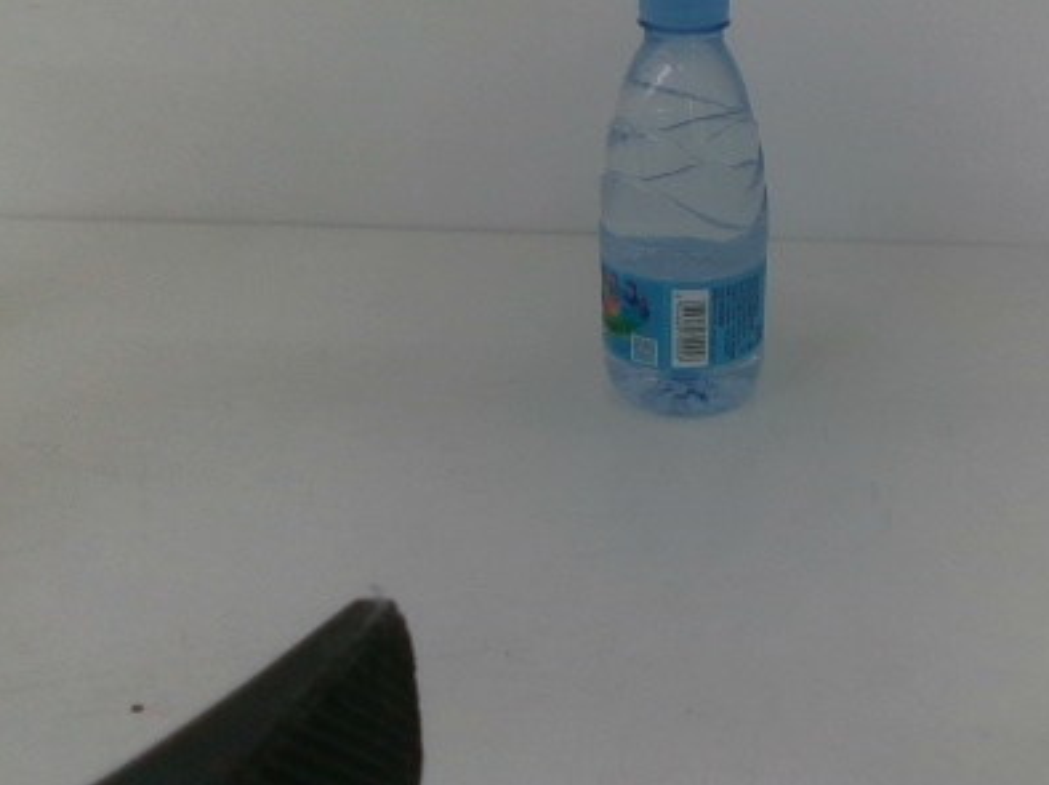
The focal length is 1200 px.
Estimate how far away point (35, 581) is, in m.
0.381
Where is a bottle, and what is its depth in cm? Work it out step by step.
Position in the image: (682, 227)
Edge pixels: (603, 192), (765, 192)
Size in the image = 765 − 603 = 162 px
Real size ≈ 6.1 cm
Depth = focal length × real size / size in the image = 1200 × 6.1 / 162 = 45.2 cm
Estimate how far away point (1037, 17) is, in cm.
57.9
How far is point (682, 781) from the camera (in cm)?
31.7
